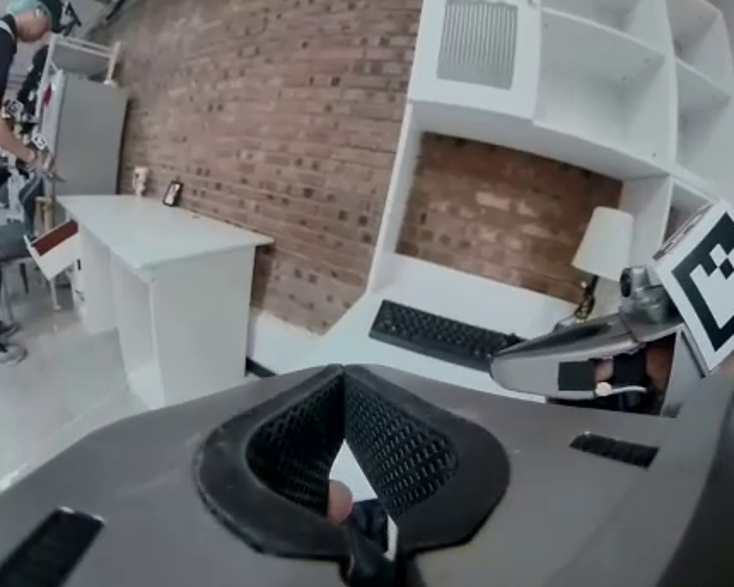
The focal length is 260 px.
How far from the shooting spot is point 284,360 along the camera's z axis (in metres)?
1.25

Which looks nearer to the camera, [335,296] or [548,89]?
[548,89]

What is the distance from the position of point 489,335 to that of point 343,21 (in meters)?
1.24

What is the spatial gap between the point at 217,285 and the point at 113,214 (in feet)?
2.20

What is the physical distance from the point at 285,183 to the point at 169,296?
0.65 meters

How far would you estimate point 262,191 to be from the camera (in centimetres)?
104.4

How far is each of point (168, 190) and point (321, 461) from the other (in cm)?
171.9

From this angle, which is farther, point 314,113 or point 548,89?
point 314,113

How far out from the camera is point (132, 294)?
30.74 inches

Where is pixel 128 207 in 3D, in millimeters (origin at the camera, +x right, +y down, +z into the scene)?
(-1250, -397, 980)

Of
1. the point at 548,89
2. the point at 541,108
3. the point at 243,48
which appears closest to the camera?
the point at 541,108

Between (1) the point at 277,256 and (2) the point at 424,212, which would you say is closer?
(2) the point at 424,212

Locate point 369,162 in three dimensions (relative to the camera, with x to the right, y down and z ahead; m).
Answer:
(0.017, -0.483, 0.882)

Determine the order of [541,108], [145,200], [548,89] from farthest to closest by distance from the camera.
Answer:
[145,200] → [548,89] → [541,108]

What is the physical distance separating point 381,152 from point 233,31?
1.11 m

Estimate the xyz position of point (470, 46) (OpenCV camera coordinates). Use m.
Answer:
(0.266, -0.561, 0.423)

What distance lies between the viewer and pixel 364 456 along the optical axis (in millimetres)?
99

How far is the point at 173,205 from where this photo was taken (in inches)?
47.06

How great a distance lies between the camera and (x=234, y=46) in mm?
829

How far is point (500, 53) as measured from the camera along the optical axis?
0.41 m

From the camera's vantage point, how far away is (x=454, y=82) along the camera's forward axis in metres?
0.46

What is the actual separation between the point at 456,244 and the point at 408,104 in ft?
1.69

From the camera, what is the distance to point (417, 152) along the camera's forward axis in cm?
81.8
